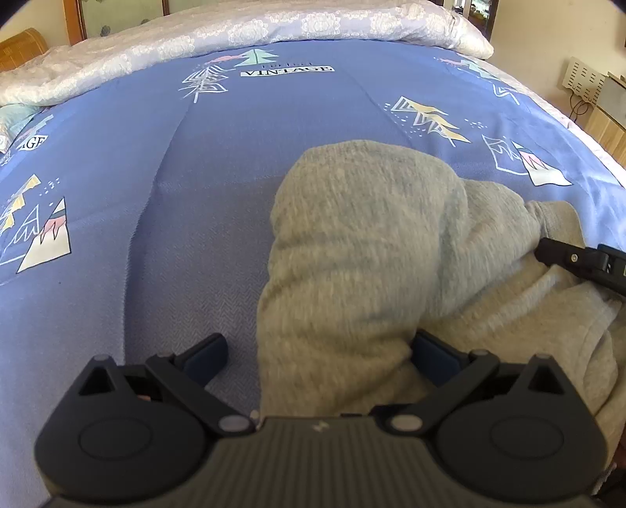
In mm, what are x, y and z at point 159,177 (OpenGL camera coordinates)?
(-149, 86, -232)

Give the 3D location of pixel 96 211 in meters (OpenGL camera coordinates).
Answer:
(-0.206, 0.053, -0.207)

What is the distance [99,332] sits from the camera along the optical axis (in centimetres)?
14.0

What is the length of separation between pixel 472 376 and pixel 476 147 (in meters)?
0.303

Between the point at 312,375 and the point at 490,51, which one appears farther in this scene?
the point at 490,51

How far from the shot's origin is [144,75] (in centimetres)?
47.0

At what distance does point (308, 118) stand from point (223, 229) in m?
0.185

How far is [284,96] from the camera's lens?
0.339 metres

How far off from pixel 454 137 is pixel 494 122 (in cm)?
13.5

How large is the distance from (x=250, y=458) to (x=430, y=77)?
1.976 ft

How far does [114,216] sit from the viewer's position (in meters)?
0.202

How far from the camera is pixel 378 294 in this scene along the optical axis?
0.112 m

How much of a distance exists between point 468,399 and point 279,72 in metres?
0.521

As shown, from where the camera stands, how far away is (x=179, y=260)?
0.174 metres

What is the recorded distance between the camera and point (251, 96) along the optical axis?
1.121ft

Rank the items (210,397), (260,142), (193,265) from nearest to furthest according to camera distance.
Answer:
(210,397) < (193,265) < (260,142)

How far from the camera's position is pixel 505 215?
0.148 meters

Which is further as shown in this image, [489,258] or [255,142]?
[255,142]

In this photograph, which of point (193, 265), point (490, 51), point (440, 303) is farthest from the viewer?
point (490, 51)

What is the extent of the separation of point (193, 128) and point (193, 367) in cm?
29.2

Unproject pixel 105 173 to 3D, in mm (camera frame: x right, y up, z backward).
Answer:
(-235, 106, -243)

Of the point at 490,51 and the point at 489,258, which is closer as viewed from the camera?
the point at 489,258

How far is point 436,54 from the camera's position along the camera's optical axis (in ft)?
1.945
